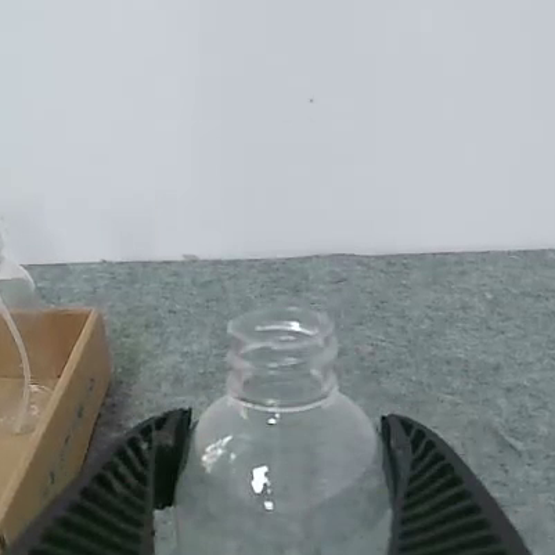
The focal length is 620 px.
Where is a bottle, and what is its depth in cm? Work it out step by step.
Position in the image: (283, 504)
Opposite edges: (184, 468), (382, 468)
Apparent span = 382 - 184 = 198 px
Physical span ≈ 3.7 cm
Depth = focal length * physical span / apparent span = 620 * 3.7 / 198 = 11.6 cm
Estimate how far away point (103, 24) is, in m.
0.41
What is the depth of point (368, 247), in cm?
51.4
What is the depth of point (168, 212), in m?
0.49
